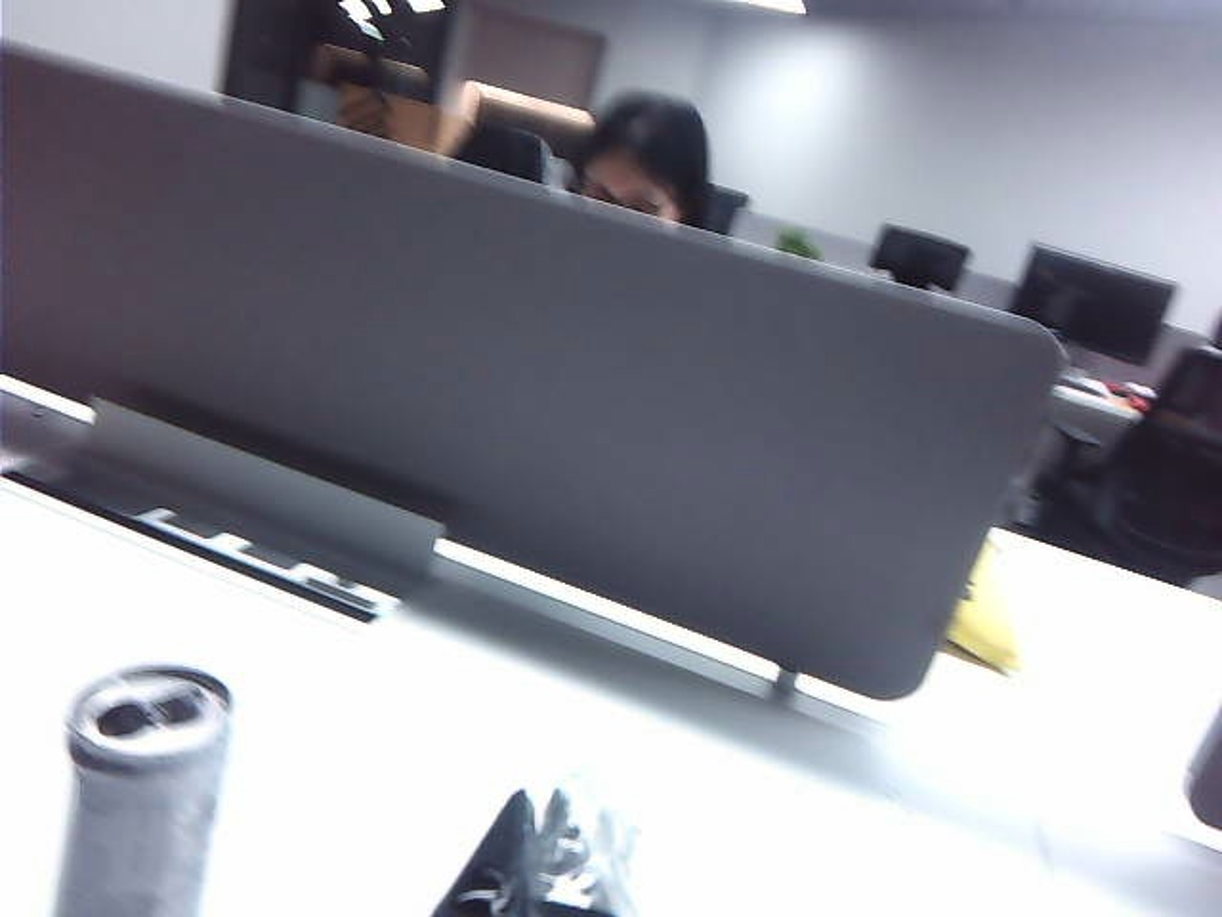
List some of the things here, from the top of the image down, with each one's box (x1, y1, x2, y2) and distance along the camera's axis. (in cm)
grey desk divider: [2, 52, 1062, 697]; 66.4 cm
black computer monitor: [1010, 245, 1176, 365]; 456.0 cm
black office chair: [1035, 348, 1222, 585]; 282.4 cm
yellow bag: [947, 539, 1022, 672]; 87.6 cm
grey can: [57, 667, 231, 917]; 29.7 cm

